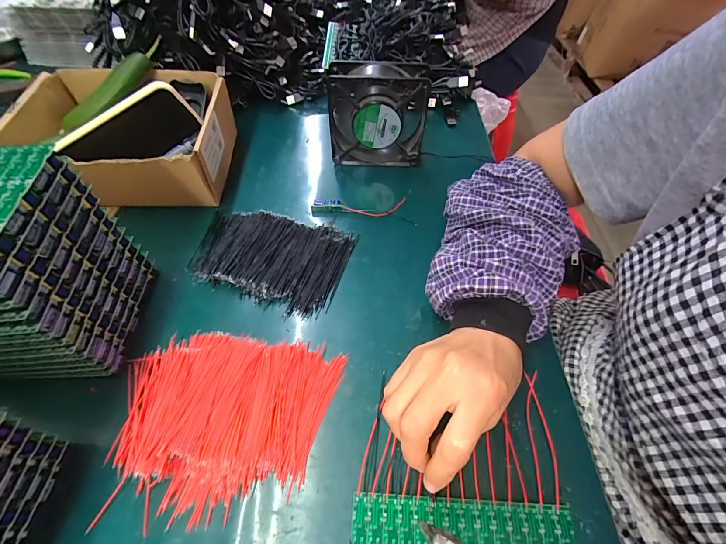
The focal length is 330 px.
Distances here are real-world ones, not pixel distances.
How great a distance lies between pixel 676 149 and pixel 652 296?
0.348 ft

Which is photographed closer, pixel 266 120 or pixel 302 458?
pixel 302 458

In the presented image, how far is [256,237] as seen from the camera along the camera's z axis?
371 millimetres

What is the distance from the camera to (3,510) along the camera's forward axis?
22.0cm

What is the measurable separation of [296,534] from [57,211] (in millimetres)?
294

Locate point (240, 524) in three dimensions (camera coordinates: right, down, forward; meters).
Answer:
(-0.089, 0.183, 0.241)

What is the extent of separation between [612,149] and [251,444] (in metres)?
0.374

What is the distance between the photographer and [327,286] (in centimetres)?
35.7

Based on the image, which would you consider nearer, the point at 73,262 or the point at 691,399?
the point at 691,399

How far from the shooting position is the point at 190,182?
0.384 meters

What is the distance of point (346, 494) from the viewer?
25.3 cm

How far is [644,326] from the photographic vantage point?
0.226 metres

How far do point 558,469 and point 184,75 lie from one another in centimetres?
59.3

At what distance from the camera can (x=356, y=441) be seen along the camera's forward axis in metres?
0.273

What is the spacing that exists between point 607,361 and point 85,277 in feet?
1.557

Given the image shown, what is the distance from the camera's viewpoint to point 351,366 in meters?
0.309

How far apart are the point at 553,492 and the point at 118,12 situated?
28.47 inches

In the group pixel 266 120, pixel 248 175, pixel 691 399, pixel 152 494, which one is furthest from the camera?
pixel 266 120

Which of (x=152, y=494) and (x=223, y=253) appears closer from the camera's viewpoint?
(x=152, y=494)

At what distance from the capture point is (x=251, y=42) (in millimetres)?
487

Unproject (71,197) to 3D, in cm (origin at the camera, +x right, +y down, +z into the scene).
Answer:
(-22.9, -5.9, 26.1)

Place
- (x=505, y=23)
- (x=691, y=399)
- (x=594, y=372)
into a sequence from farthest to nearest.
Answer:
(x=505, y=23), (x=594, y=372), (x=691, y=399)

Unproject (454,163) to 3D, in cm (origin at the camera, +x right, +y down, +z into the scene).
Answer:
(12.8, -15.1, 46.5)
